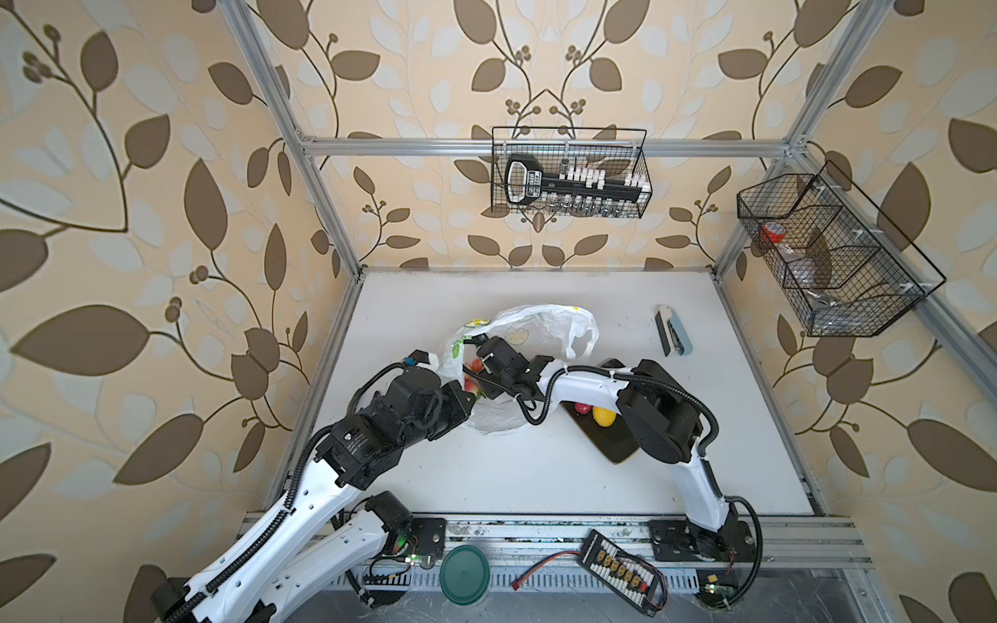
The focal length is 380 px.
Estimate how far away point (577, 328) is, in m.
0.747
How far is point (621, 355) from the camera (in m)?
1.037
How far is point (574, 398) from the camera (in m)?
0.632
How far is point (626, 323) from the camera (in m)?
1.101
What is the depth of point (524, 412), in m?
0.678
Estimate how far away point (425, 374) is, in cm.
54.6
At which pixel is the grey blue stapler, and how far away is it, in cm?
(670, 329), 104.3 cm
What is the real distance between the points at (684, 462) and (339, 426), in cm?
47.9
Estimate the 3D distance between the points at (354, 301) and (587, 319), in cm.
75.5
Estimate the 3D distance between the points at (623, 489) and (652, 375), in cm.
39.5
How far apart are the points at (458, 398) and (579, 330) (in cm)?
27.3
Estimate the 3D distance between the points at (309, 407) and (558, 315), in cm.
70.5
